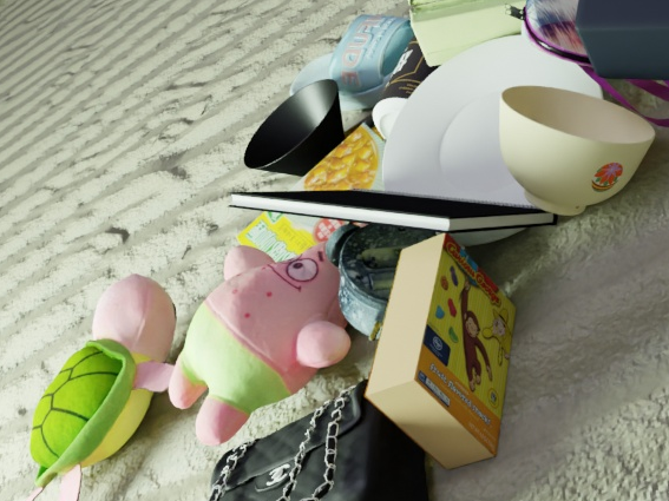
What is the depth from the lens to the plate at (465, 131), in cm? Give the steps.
Edge pixels: (404, 99), (602, 97)
Real size across the line of sight ≈ 17.0 cm
Apparent size = sqrt((602 - 404)^2 + (99 - 97)^2) = 198 px
Focal length ≈ 1080 px
Depth = focal length * real size / apparent size = 1080 * 17.0 / 198 = 92.7 cm
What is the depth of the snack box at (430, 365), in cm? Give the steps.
Edge pixels: (455, 242), (427, 454)
Real size across the line of sight ≈ 14.5 cm
Apparent size = sqrt((455 - 427)^2 + (454 - 242)^2) = 214 px
Depth = focal length * real size / apparent size = 1080 * 14.5 / 214 = 73.2 cm
